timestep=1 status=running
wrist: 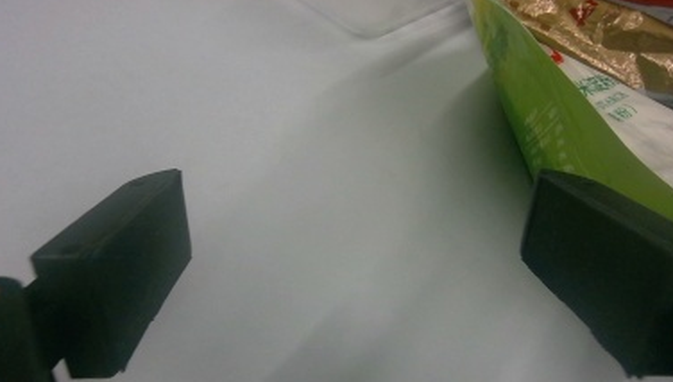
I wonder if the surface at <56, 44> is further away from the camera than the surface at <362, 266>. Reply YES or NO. YES
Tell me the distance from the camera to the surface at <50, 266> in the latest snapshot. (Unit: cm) That's 5.9 centimetres.
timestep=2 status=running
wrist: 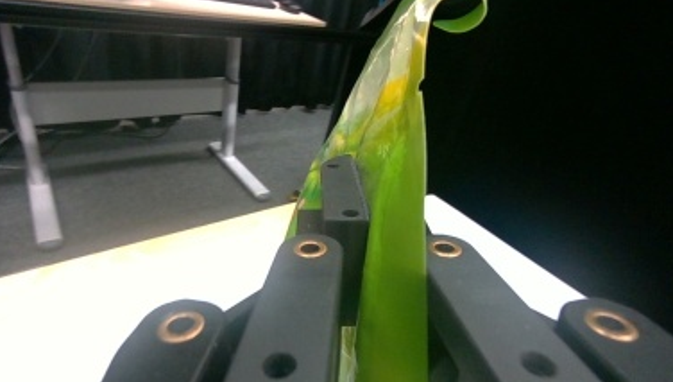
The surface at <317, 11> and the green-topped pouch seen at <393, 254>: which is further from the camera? Probably the surface at <317, 11>.
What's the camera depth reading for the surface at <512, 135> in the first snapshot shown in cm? It's about 22.0 centimetres away.
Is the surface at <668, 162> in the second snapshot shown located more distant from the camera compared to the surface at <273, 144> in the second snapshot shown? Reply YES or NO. NO
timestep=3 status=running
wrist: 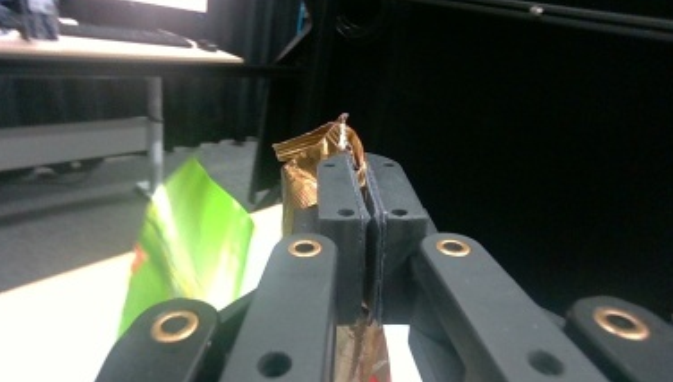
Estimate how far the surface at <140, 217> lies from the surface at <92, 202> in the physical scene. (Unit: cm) Just about 25.6 centimetres.
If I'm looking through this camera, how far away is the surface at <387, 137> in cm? The surface at <387, 137> sits about 125.7 centimetres away.
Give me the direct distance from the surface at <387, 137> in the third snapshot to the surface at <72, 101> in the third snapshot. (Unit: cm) The distance is about 145.9 centimetres.
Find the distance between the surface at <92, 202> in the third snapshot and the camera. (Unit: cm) About 172.2 centimetres from the camera.
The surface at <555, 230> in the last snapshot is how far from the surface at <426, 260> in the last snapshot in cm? I'd say 104.4 centimetres.
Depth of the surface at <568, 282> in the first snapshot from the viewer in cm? About 8.2 centimetres from the camera.
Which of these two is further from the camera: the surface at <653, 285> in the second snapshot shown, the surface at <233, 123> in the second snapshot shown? The more distant is the surface at <233, 123> in the second snapshot shown.
